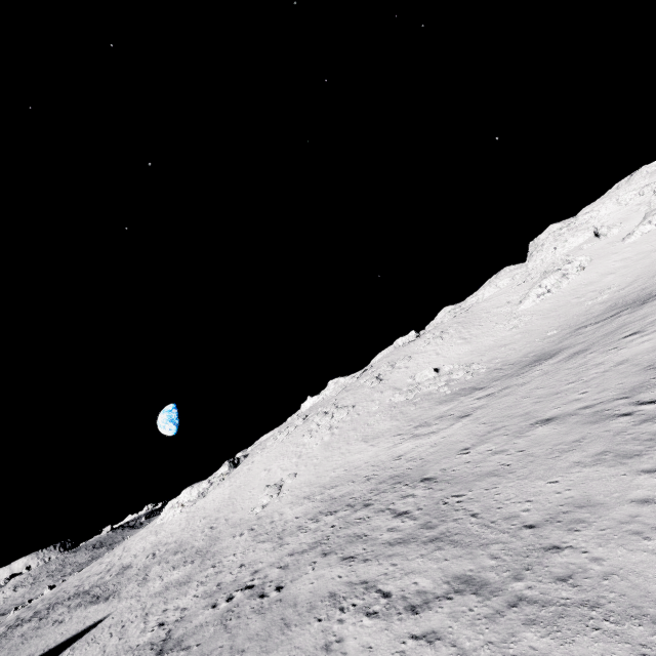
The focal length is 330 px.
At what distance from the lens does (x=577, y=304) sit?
37656 mm

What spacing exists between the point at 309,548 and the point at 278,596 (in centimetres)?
325

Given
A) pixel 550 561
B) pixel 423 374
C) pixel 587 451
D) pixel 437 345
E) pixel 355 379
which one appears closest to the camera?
pixel 550 561

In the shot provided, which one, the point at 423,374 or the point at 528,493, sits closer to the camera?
the point at 528,493

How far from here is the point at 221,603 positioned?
16.8 metres

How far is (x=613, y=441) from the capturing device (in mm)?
12039

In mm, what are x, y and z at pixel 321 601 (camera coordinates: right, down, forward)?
(-245, 10052, 12070)

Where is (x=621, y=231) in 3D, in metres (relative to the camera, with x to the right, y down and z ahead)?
(42.42, -13.99, 47.38)

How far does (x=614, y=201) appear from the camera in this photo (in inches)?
2205

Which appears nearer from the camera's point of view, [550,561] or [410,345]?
[550,561]

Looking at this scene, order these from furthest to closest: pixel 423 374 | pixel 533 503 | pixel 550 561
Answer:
pixel 423 374 → pixel 533 503 → pixel 550 561

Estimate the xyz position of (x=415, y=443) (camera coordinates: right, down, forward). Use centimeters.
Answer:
(659, 867, 2466)

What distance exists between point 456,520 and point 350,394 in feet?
117

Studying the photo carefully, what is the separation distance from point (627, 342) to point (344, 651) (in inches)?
865

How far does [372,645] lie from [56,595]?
54.0 metres

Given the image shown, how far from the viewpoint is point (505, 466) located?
562 inches

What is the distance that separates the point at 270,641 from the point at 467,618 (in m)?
7.23

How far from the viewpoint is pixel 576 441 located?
43.4 ft

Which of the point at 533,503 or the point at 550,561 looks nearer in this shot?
the point at 550,561

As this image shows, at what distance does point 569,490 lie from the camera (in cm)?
1089

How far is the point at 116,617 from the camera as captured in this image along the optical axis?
2386cm

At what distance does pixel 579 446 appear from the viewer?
1280 centimetres

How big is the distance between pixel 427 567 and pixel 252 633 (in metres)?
7.32
